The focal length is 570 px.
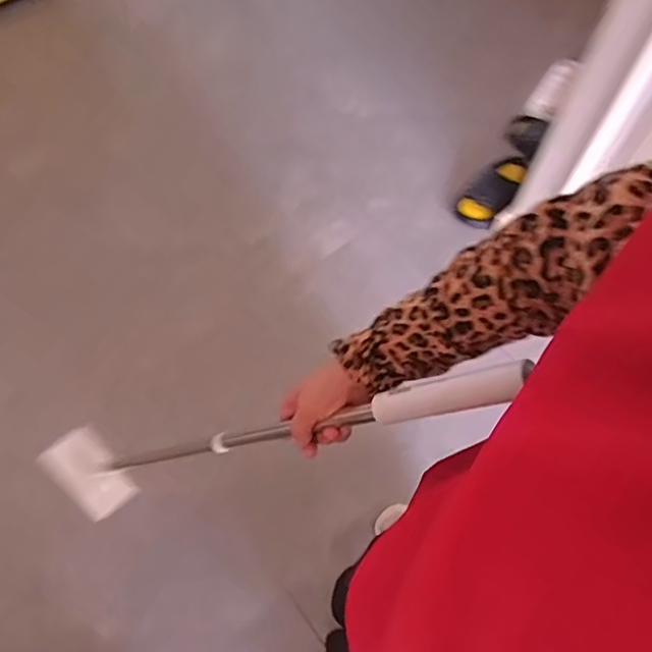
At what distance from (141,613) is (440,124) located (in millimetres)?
1664

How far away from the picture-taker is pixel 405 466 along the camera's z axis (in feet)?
4.575

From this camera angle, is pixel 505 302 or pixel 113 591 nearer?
pixel 505 302

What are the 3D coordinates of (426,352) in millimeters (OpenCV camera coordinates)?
(85, 23, 487)

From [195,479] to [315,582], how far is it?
374 millimetres

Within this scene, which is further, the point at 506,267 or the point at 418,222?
the point at 418,222

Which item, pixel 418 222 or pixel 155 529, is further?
pixel 418 222

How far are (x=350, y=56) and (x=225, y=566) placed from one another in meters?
1.628

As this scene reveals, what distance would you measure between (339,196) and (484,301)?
4.824 ft

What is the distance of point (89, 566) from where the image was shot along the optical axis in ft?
4.123

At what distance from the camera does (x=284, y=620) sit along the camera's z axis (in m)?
1.319

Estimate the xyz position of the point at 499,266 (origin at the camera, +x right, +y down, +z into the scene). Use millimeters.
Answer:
(127, -44, 419)

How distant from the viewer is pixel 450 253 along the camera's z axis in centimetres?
170.6

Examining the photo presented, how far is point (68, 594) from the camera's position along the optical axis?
124.3 cm

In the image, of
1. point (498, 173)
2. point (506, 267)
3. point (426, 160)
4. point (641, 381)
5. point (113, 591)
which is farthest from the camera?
point (426, 160)

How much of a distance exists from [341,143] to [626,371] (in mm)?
1770

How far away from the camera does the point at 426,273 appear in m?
1.686

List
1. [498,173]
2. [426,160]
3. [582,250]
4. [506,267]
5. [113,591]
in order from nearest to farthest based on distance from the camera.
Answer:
1. [582,250]
2. [506,267]
3. [113,591]
4. [498,173]
5. [426,160]

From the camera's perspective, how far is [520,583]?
0.232 m

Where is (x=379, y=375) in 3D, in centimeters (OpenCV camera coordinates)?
(4.8, 4.4, 51.2)

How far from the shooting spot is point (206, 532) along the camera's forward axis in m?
1.334

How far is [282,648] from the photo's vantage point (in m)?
1.303

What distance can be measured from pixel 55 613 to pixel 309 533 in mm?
580
